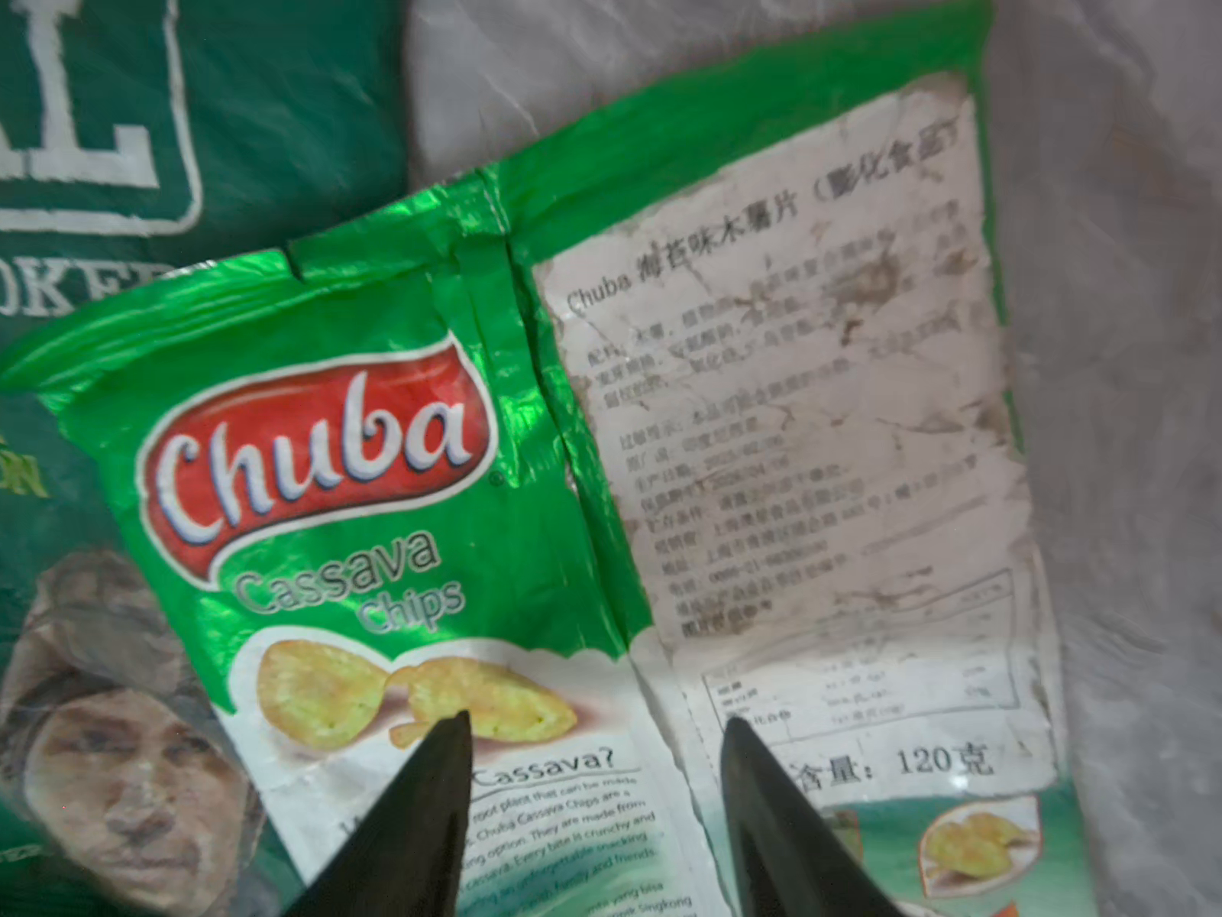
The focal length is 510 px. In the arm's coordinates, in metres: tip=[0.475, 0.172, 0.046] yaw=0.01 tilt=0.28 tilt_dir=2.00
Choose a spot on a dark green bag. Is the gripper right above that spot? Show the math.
Dark green bag: pixel (113, 141)
Spot straight below the gripper: (610, 676)
Error right in the picture ≈ -0.094 m
Error up in the picture ≈ 0.102 m
Picture right, in the arm's axes = (cos(yaw), sin(yaw)) = (cos(0.01), sin(0.01)) = (1.000, 0.010)
Picture up, in the arm's axes = (-sin(yaw), cos(yaw)) = (-0.010, 1.000)
Move = error right * picture right + error up * picture up = -0.094 * (1.000, 0.010) + 0.102 * (-0.010, 1.000) = (-0.095, 0.101) m
Goal = tip + move = (0.475, 0.172) + (-0.095, 0.101) = (0.380, 0.273) m
Length of the move = sqrt((-0.095)^2 + 0.101^2) = 0.139 m
Lined up (within 0.02 m)? 0.139 >= 0.02, so no
